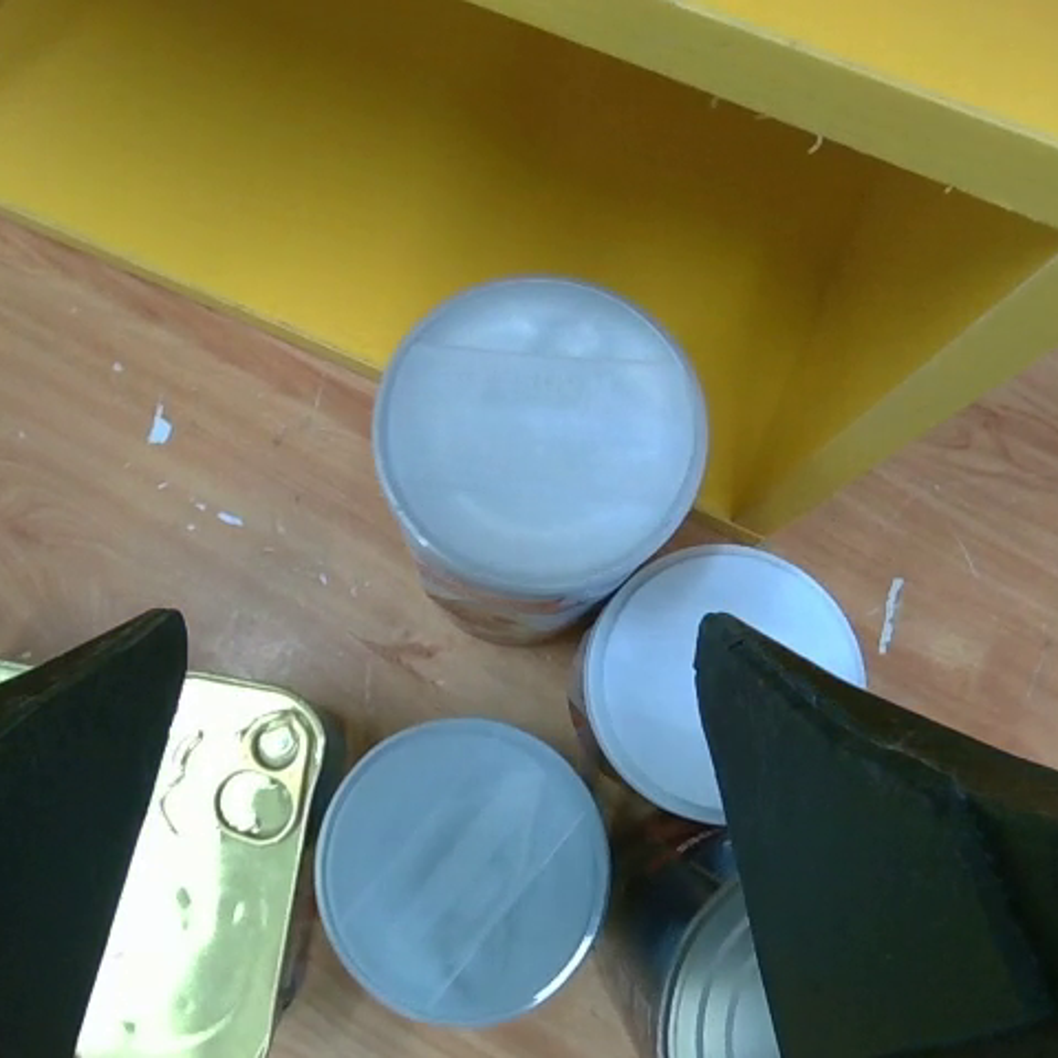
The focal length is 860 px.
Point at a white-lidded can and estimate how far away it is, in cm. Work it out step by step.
Position in the image: (541, 413)
Edge pixels: (414, 330), (643, 559)
Size in the image = √((643 - 414)² + (559 - 330)²) = 324 px
Actual size ≈ 6.6 cm
Depth = focal length · actual size / size in the image = 860 · 6.6 / 324 = 17.5 cm
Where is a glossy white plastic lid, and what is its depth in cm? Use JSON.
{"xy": [640, 677], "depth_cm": 20.2}
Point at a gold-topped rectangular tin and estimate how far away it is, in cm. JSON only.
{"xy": [199, 957], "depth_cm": 21.2}
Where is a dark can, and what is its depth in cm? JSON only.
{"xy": [679, 968], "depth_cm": 15.7}
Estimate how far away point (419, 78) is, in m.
0.314
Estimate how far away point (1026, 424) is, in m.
0.293
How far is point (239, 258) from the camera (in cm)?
29.9
